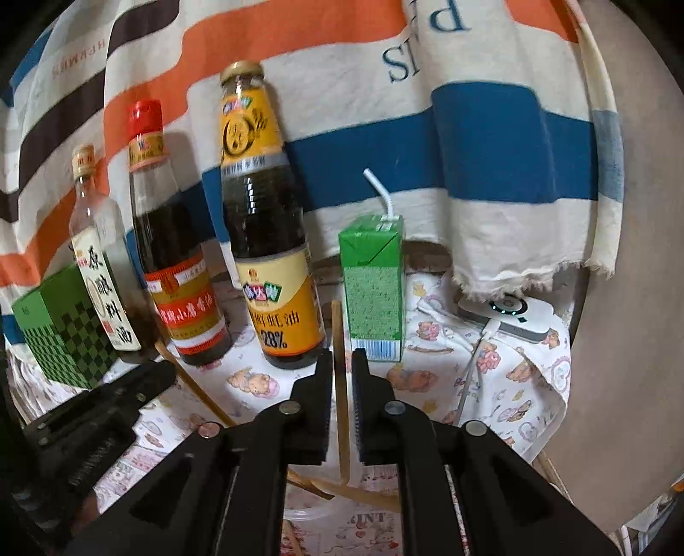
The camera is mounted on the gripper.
Point to a green juice carton, then give the depth in centimeters.
(374, 286), 17.9 cm
Is the gap between the camera and the point at (470, 119) smaller than 6 cm?
Nope
Quick check: how far is the point at (188, 166) from the point at (136, 342)?
Roughly 19.5 cm
